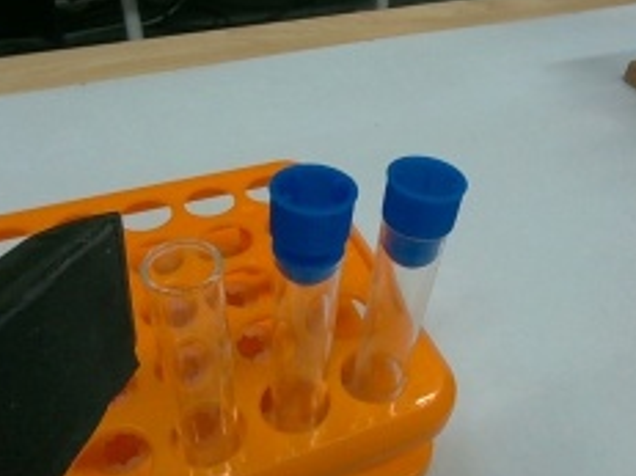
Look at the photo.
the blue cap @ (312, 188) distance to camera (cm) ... 11.4
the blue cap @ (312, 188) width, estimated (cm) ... 1.5
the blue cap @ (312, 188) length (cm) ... 2.3
